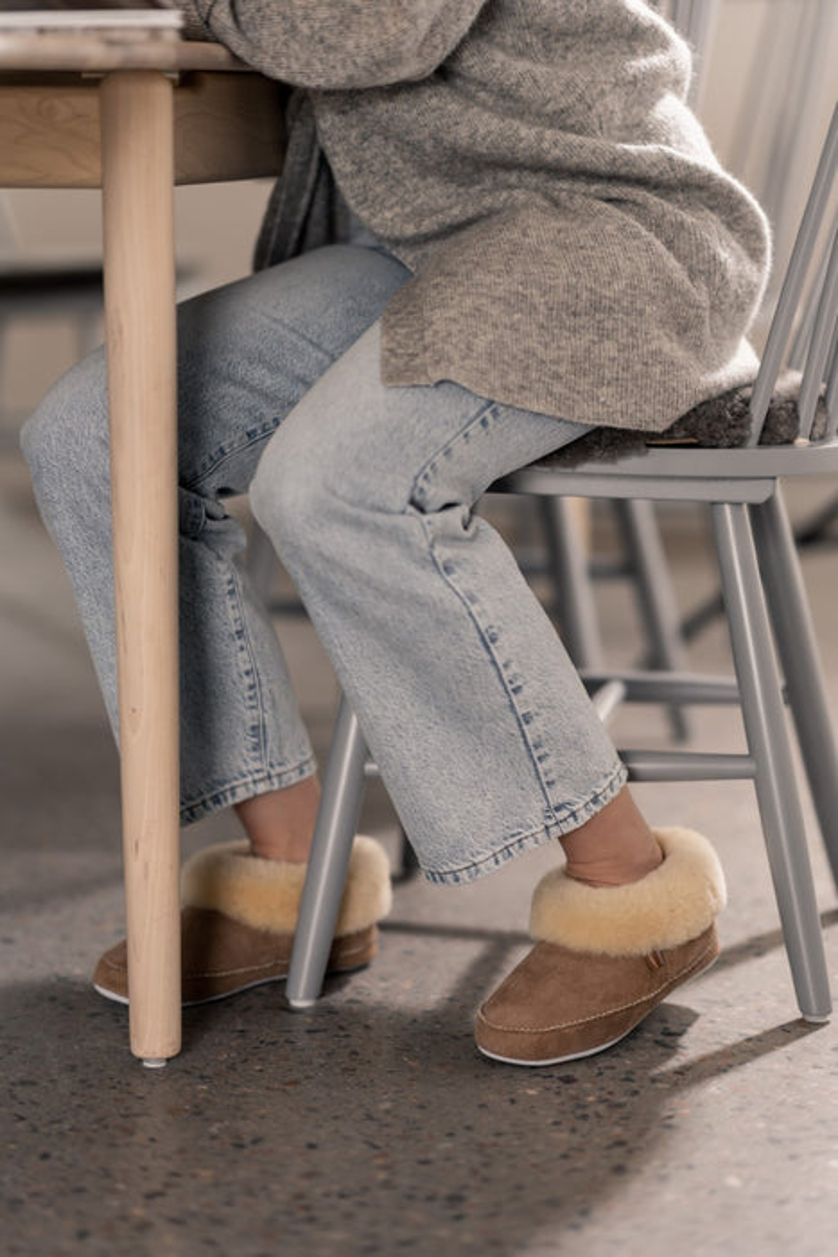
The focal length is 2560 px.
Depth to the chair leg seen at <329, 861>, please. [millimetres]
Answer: 1936 mm
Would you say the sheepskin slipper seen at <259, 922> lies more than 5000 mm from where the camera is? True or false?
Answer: false
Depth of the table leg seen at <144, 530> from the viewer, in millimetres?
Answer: 1746 mm
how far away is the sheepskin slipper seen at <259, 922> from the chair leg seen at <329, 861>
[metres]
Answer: 0.093 m
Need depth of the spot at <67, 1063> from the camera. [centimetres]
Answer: 185.7 cm
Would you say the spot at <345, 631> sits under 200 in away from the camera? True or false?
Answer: true
